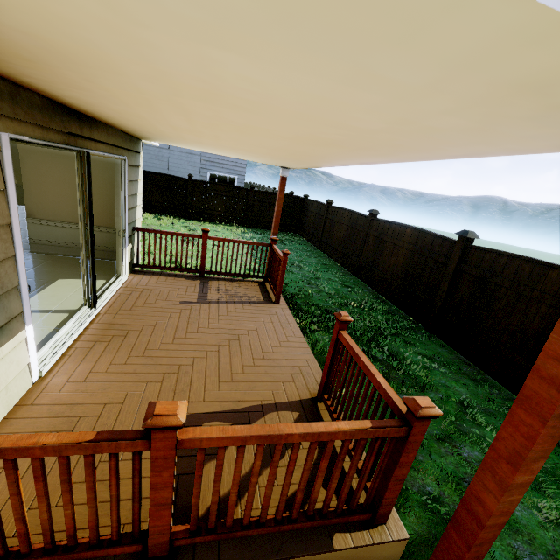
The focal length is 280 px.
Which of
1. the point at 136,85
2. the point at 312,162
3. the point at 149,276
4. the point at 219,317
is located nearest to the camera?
the point at 136,85

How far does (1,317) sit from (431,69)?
3002mm

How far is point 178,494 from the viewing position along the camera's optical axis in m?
1.93

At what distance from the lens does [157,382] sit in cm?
288

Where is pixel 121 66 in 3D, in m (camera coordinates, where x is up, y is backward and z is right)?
(0.96, -1.26, -0.72)

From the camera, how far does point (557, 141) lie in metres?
1.21

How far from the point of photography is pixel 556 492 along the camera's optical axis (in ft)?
9.44

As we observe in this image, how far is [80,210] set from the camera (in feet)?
11.3

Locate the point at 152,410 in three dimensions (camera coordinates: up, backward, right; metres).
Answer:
(-0.61, -1.30, -0.59)

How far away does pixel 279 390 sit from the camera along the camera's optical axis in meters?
3.08

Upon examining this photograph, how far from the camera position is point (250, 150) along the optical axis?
3787 mm

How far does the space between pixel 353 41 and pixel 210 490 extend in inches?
101

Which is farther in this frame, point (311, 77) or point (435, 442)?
point (435, 442)

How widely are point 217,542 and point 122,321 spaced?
296 centimetres

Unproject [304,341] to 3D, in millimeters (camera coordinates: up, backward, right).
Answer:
(-917, -4160, 371)

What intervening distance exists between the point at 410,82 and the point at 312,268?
874 centimetres

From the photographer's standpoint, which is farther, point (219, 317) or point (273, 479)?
point (219, 317)

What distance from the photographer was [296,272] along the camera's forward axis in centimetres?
866

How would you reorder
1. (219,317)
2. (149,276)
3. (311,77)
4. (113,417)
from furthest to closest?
(149,276) > (219,317) > (113,417) > (311,77)

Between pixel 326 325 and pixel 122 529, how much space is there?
4388 millimetres

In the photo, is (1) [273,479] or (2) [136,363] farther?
(2) [136,363]

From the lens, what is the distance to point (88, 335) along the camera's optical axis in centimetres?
343

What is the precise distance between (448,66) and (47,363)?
12.2 feet
